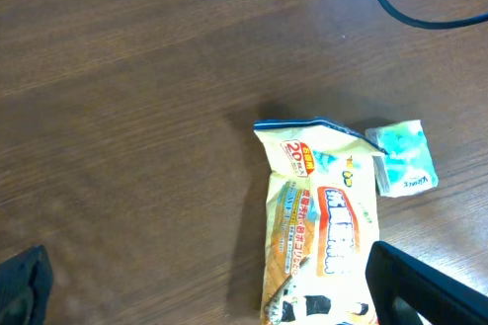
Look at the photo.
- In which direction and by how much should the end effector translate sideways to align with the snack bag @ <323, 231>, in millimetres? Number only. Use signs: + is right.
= +103
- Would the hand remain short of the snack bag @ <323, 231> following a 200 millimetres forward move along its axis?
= Nope
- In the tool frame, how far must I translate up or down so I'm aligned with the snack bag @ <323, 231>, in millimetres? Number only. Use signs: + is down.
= +125
